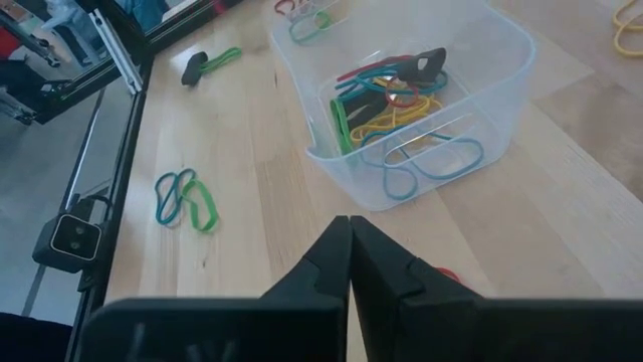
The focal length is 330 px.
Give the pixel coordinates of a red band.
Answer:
(444,272)

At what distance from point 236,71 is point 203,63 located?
3.12 inches

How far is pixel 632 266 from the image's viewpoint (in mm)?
167

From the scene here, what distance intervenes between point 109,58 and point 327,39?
53.7 cm

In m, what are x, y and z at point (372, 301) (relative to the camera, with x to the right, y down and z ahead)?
(0.013, 0.030, 0.080)

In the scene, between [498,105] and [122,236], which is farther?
[122,236]

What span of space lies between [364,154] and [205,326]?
0.159 metres

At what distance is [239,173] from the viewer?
336 mm

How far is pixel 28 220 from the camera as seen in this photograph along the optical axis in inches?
91.49

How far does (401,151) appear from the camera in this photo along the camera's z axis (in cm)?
25.9

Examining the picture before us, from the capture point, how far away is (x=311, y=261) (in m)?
0.073

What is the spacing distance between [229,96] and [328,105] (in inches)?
6.37

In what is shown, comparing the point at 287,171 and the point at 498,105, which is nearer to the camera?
the point at 498,105

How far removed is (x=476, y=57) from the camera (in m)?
0.259

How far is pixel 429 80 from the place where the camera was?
279 millimetres

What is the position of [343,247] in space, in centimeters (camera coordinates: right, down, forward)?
(0.6, 1.7, 8.1)

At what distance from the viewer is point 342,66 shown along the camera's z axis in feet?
1.162

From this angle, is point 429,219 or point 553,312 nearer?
point 553,312
